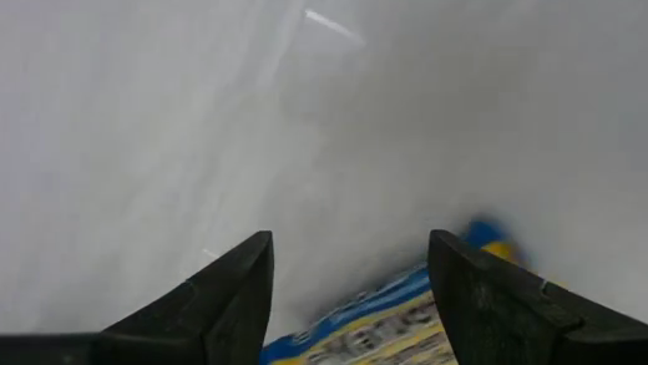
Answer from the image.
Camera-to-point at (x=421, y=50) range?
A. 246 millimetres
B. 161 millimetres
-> B
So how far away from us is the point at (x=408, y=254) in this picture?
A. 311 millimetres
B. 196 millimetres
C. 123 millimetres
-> B
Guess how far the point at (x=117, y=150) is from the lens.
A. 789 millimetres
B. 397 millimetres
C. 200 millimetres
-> C
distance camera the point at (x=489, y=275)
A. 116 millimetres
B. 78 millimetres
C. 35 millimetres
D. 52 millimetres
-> B
